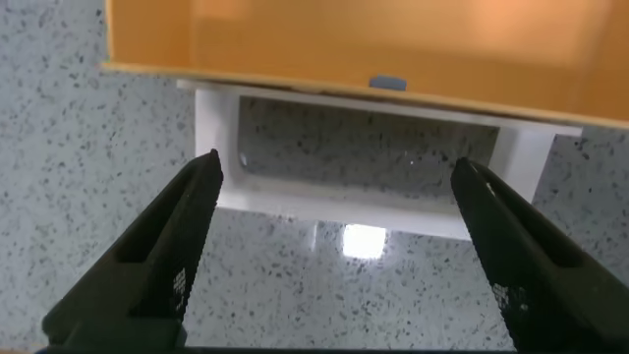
farther item, the point at (x=469, y=147) vs the white loop handle @ (x=364, y=212): the point at (x=469, y=147)
farther item, the point at (x=90, y=77) vs the point at (x=35, y=280): the point at (x=35, y=280)
farther item, the point at (x=200, y=55) vs the point at (x=432, y=310): the point at (x=432, y=310)
the point at (x=229, y=276) camera distance: 19.5cm
